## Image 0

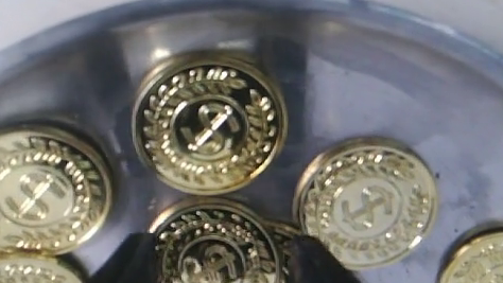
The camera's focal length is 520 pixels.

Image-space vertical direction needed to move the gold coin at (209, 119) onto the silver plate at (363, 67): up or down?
Up.

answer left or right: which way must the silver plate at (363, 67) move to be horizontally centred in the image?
Left.

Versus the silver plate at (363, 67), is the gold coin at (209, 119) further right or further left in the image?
Left.

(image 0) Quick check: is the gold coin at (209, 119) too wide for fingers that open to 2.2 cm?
Yes.

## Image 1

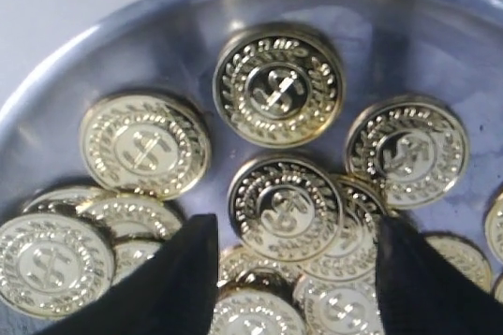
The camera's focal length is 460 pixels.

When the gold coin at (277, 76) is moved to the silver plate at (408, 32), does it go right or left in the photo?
Right.

